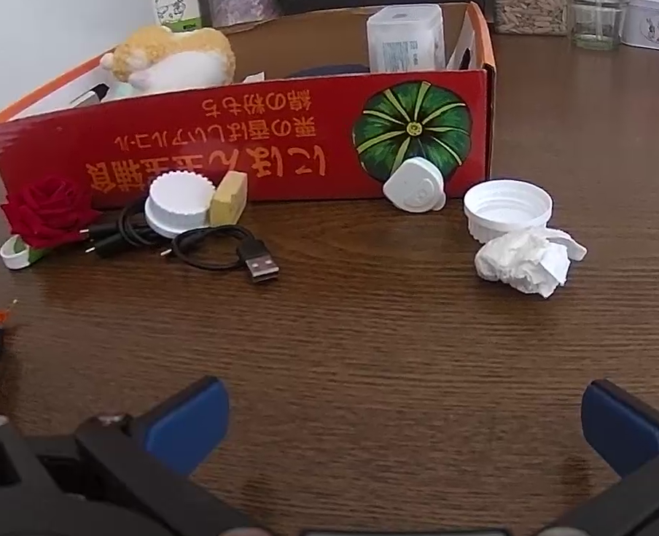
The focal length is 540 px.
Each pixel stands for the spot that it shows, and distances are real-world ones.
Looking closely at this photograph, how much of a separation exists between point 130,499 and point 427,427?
0.375ft

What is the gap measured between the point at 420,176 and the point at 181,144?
0.431ft

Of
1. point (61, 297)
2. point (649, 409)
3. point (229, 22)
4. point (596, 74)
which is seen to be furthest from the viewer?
point (229, 22)

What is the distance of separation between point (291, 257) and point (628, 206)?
17.5 centimetres

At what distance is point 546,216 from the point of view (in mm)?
227

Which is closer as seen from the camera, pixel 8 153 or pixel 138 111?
pixel 138 111

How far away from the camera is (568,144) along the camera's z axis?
321mm

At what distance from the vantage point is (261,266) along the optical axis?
0.780 ft

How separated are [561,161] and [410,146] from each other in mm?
108

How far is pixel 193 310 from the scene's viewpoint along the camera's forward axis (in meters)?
0.233

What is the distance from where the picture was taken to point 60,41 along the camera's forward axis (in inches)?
35.20

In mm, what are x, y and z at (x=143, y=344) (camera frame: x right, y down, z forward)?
(-79, 32, 219)

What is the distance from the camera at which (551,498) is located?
0.136 meters

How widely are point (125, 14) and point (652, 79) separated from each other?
2.715ft

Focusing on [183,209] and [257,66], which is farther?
[257,66]

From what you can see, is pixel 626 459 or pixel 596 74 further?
pixel 596 74

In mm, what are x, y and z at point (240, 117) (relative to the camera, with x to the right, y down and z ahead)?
(-47, -76, 268)

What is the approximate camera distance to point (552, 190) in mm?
274

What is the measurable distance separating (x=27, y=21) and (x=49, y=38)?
74 millimetres

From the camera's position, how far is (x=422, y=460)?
0.512 ft

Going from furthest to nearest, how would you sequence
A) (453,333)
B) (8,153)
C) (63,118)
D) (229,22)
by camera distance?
(229,22), (8,153), (63,118), (453,333)

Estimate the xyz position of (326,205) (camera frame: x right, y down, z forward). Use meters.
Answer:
(-0.002, -0.033, 0.290)

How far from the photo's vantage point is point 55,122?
0.291m
